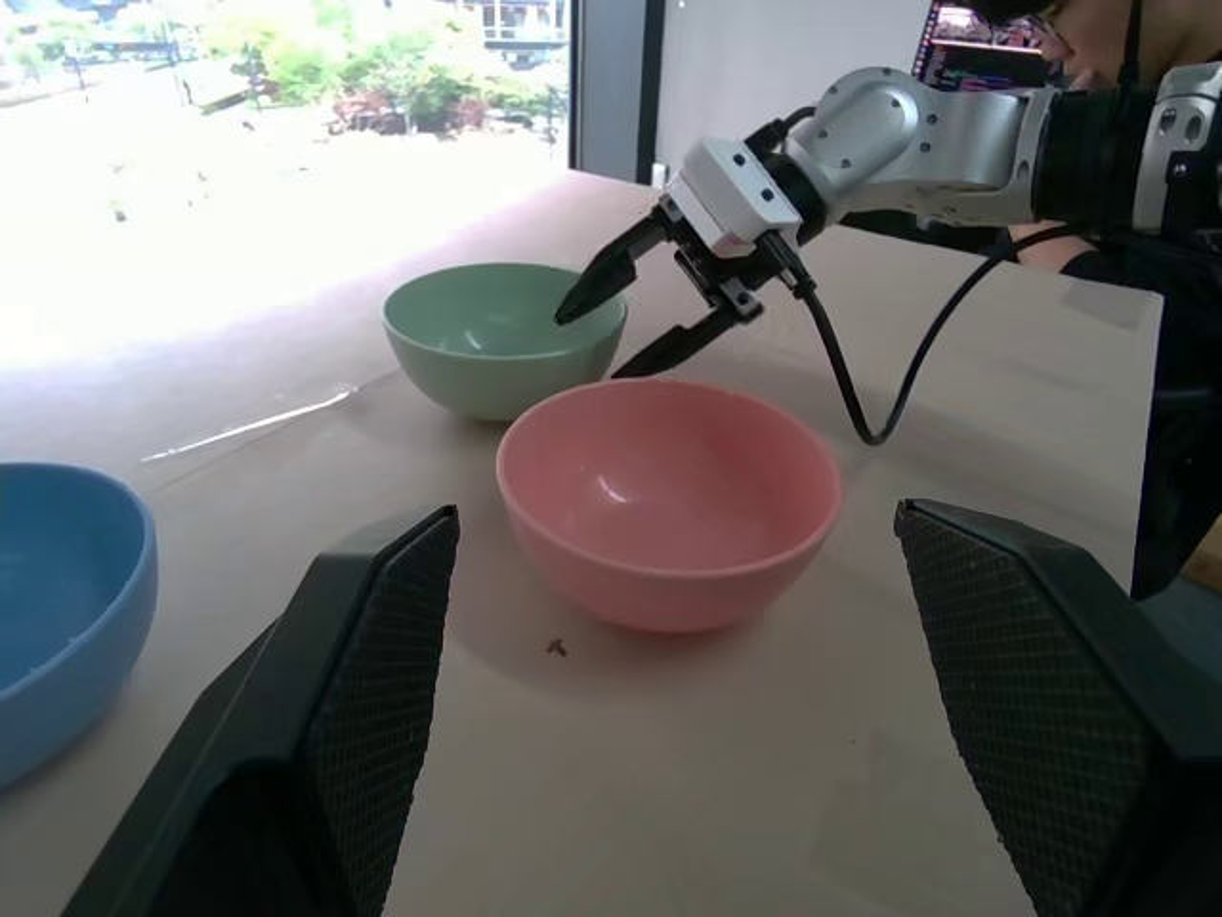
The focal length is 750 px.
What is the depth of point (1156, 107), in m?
0.297
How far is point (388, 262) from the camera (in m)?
0.638
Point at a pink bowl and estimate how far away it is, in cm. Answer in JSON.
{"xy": [673, 505], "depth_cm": 34.1}
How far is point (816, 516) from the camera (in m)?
0.287
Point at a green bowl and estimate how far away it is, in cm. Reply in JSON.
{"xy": [472, 333], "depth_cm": 45.1}
